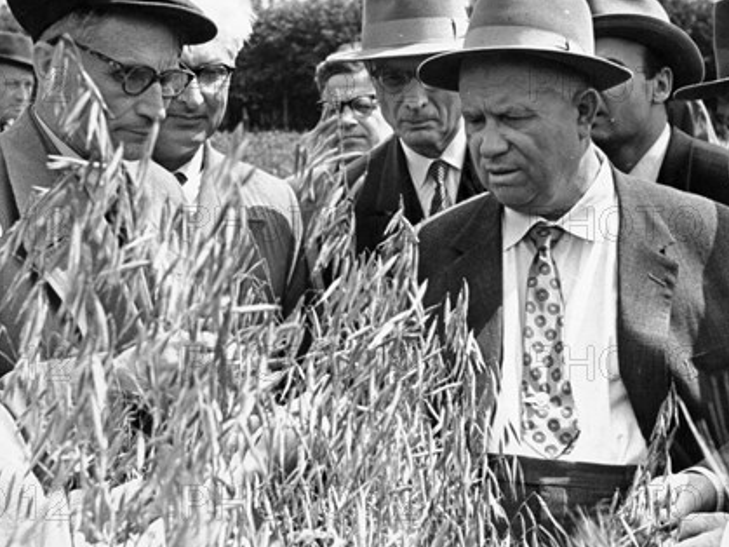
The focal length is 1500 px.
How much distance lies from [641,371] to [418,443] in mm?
1067

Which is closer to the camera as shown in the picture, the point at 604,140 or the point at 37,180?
the point at 37,180

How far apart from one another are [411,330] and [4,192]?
1.26 meters

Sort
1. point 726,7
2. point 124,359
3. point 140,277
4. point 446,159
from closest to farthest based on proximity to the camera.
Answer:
point 140,277 → point 124,359 → point 726,7 → point 446,159

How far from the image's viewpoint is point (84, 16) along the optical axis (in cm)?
371

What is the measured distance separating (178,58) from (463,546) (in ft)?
6.02

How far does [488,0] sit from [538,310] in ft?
2.83

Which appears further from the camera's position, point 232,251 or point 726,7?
point 726,7

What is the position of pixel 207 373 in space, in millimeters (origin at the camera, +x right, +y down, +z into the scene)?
(-193, 123, 1838)

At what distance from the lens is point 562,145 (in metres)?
3.73

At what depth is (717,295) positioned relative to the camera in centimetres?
368

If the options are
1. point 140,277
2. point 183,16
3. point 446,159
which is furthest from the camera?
point 446,159

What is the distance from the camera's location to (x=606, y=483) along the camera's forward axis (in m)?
3.37

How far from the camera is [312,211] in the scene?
90.4 inches

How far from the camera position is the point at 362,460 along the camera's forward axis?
236 centimetres

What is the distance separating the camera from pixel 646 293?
3.58 meters

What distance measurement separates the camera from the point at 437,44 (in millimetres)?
5288

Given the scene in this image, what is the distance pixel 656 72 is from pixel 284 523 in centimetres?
345

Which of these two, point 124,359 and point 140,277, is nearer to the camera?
point 140,277

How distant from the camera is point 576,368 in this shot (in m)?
3.50

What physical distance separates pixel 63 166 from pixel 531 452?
1.82 metres

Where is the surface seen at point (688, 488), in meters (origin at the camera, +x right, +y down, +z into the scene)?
(0.70, 0.47, 3.25)

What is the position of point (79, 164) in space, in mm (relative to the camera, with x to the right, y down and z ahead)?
(-344, -131, 1801)
